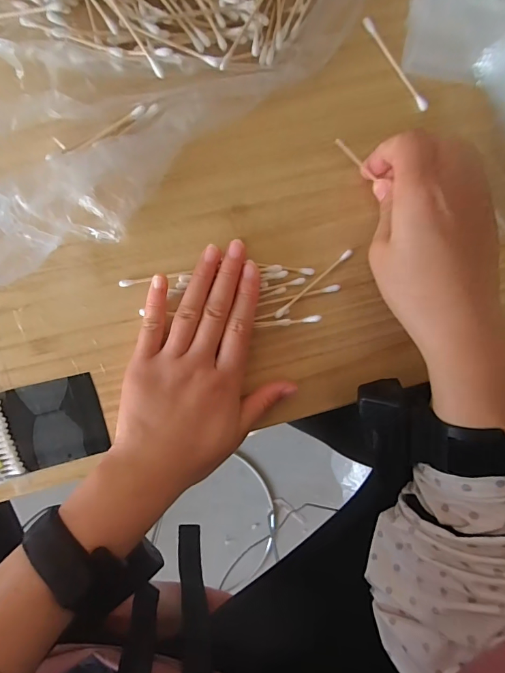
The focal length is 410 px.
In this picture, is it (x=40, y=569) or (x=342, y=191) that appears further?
(x=342, y=191)

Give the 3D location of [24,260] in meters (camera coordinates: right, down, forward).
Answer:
(-0.128, -0.042, 0.224)

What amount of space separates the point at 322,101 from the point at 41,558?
33.7 centimetres

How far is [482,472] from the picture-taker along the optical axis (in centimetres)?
23.1

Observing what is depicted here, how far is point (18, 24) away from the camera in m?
0.266

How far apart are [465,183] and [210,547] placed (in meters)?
0.830

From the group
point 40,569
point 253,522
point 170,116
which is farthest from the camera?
point 253,522

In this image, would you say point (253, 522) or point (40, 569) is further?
point (253, 522)

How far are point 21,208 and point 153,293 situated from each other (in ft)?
0.309

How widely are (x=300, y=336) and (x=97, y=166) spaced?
17.5 cm

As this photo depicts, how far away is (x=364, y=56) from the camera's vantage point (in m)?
0.292

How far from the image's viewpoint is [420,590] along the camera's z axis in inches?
10.44

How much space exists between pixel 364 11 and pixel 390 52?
0.097ft

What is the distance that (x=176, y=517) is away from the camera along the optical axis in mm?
835

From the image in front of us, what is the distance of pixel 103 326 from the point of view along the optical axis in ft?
0.943

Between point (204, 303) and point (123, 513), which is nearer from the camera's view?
point (123, 513)

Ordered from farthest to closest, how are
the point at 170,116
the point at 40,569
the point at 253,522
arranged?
1. the point at 253,522
2. the point at 170,116
3. the point at 40,569

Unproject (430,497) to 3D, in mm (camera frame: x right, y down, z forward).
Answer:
(111, 102, 258)

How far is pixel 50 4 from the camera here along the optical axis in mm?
261

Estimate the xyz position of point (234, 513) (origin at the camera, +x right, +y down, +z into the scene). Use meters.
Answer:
(-0.041, 0.379, 0.847)

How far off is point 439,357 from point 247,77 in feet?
0.704

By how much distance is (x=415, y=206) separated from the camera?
0.229m

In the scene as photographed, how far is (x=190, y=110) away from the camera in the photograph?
10.77 inches
